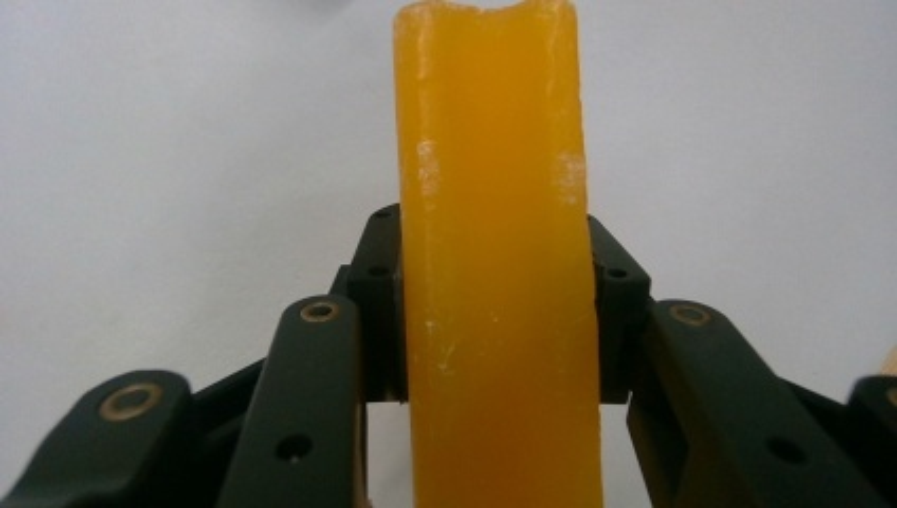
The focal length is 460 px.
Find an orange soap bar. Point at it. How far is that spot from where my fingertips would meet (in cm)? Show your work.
Where the fingertips would meet: pixel (469, 234), depth ≈ 10.8 cm
Orange soap bar: pixel (496, 252), depth ≈ 7.8 cm
Ahead = object depth - fingertip depth = 7.8 - 10.8 = -3.0 cm
Right of the fingertips ≈ 0.3 cm
Down from the fingertips ≈ 0.4 cm
Straight-line distance = sqrt(ahead^2 + right^2 + down^2) = sqrt((-3.0)^2 + 0.3^2 + 0.4^2) = 3.0 cm
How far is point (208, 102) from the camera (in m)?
0.193
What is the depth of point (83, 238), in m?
0.182
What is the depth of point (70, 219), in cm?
18.3
